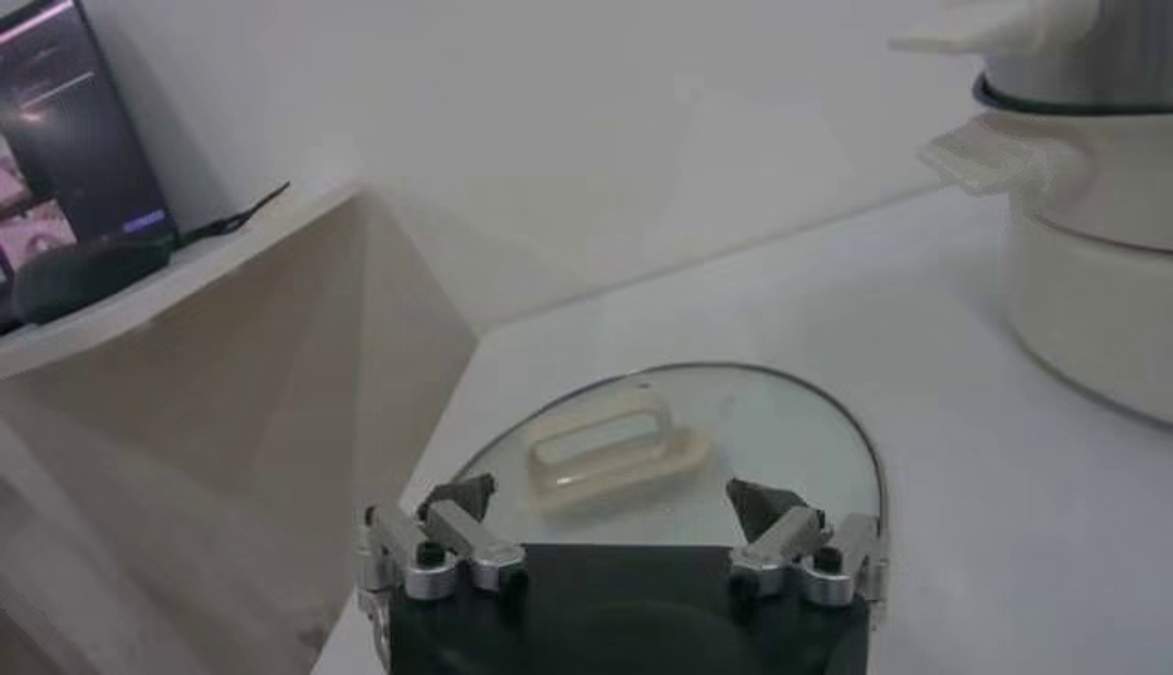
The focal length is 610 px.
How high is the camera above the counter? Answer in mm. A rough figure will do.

241 mm

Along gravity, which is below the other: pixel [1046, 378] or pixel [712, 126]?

pixel [1046, 378]

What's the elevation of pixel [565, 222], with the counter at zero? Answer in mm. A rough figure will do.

80 mm

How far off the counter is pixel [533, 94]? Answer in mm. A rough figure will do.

208 mm

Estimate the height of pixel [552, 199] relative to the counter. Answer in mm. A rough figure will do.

107 mm

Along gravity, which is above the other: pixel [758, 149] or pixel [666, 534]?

pixel [758, 149]

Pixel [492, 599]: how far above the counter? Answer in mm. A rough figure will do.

152 mm

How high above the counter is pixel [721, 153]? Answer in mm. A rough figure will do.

96 mm

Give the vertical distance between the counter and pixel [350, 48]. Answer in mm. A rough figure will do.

306 mm

